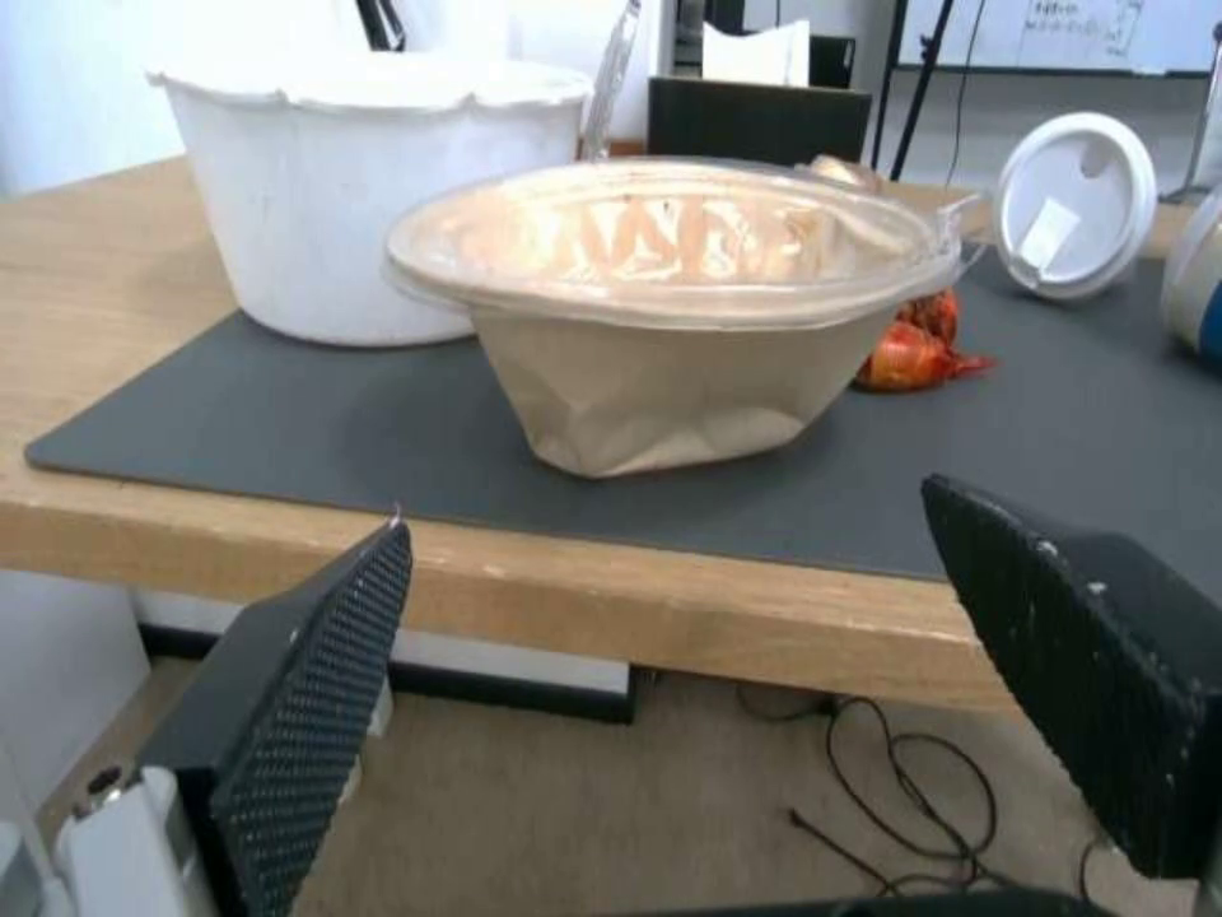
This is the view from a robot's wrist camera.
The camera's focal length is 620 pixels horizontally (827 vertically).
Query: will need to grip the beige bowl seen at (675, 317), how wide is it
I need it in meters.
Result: Best guess: 0.16 meters.
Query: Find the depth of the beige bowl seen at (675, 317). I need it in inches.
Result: About 6 inches.
